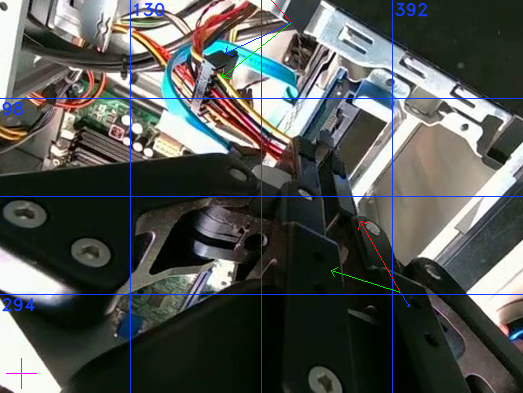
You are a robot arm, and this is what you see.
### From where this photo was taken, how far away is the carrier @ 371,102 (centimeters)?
16.8

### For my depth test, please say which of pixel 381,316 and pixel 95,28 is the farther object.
pixel 95,28

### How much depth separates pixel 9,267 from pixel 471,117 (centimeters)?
10.3

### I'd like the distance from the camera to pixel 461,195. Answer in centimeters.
20.8

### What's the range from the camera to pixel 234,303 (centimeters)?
8.2

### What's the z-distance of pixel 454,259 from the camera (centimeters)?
18.8

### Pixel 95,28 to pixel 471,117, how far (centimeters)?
22.4

